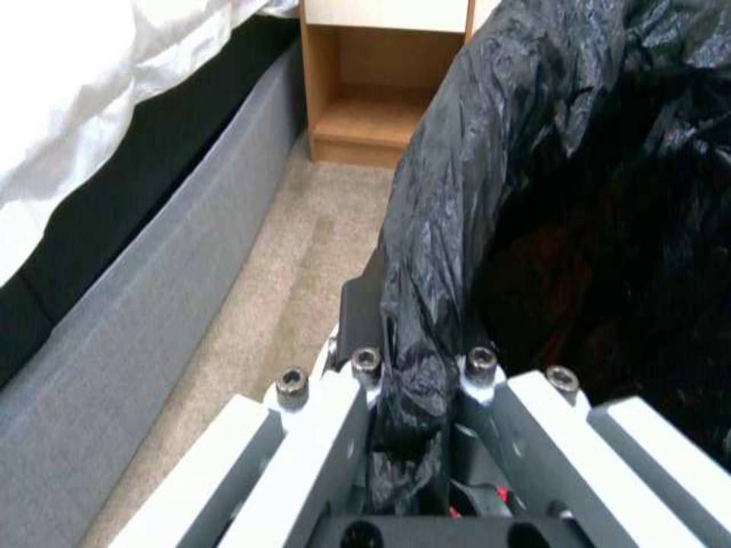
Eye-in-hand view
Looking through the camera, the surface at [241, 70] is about 0.798 m away.
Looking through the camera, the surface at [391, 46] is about 1.167 m away.
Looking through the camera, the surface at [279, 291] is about 0.752 m away.
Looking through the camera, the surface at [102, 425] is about 0.479 m away.
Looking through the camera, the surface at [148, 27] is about 0.439 m away.
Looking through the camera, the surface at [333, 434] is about 0.076 m away.
